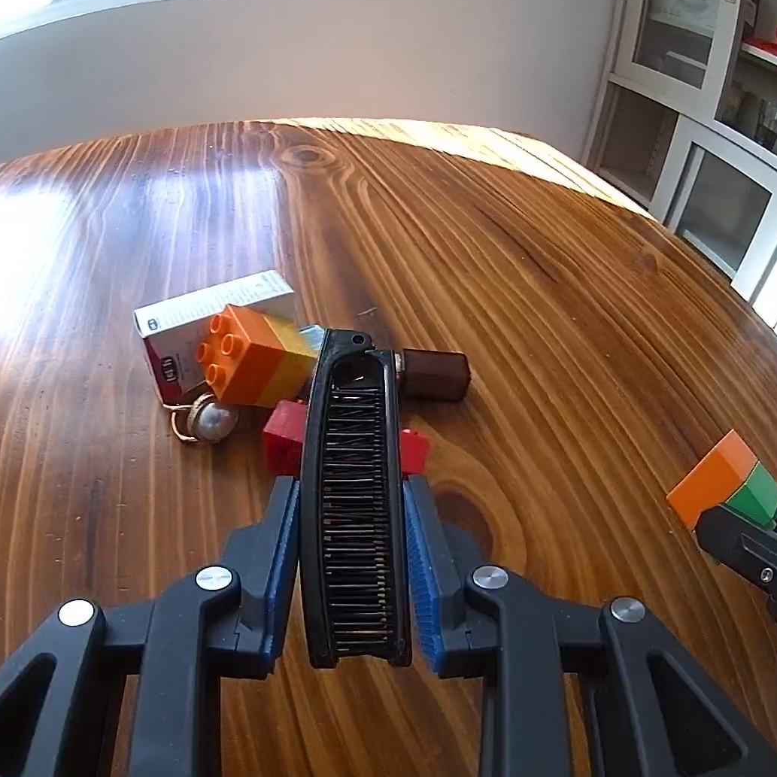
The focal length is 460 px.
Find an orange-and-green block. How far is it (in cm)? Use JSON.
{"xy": [726, 482], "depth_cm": 12.9}
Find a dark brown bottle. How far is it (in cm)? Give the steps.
Pixel: (432, 374)
Edge pixels: (431, 401), (436, 350)
Size in the image = sqrt((436 - 431)^2 + (401 - 350)^2) = 51 px
Actual size ≈ 2.6 cm
Distance = focal length * actual size / size in the image = 460 * 2.6 / 51 = 23.5 cm
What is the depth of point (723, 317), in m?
0.343
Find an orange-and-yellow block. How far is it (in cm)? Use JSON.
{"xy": [252, 358], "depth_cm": 18.8}
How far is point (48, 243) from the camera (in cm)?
33.8
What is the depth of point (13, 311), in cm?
27.0
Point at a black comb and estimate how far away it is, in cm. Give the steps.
Pixel: (351, 508)
Edge pixels: (300, 501), (402, 496)
Size in the image = sqrt((402 - 300)^2 + (501 - 496)^2) = 102 px
Actual size ≈ 2.6 cm
Distance = focal length * actual size / size in the image = 460 * 2.6 / 102 = 11.7 cm
